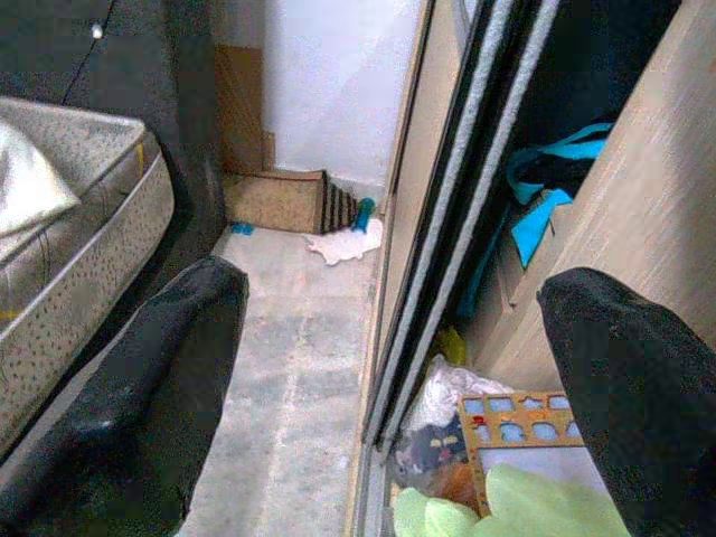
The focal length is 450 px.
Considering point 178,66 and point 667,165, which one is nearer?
point 667,165

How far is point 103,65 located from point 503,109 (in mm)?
853

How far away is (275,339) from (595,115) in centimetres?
82.3

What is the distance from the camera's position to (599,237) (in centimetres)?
49.5

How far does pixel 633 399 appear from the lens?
0.07 metres

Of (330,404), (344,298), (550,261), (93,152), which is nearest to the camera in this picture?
(550,261)

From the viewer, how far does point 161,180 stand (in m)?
0.98

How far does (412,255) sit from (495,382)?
240 millimetres

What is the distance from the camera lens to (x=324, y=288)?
1270mm

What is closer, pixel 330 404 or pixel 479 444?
pixel 479 444

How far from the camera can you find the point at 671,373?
6.4 cm

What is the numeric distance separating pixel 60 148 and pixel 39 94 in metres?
0.22

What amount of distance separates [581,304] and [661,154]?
1.406 feet

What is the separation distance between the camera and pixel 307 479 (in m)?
0.89

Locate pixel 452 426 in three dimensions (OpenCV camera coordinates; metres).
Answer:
(0.139, 0.232, 0.654)

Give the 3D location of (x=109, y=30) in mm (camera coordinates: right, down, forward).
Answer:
(-472, -449, 869)

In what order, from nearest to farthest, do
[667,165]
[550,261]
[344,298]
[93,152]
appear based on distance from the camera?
[667,165] → [550,261] → [93,152] → [344,298]

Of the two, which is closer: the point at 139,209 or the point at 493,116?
the point at 493,116

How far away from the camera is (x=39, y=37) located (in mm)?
893

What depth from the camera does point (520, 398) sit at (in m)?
0.63

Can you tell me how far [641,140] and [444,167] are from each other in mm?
183

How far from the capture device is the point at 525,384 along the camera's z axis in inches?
27.20

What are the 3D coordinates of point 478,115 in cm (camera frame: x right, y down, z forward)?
(11.7, -14.3, 43.5)
